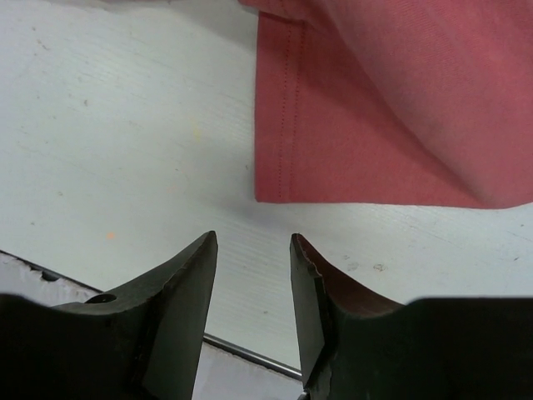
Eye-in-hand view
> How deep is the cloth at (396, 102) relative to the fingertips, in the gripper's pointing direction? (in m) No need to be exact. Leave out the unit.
0.05
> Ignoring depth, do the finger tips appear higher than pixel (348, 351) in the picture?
yes
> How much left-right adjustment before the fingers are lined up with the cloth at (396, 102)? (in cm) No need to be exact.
right 6
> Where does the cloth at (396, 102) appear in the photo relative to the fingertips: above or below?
above
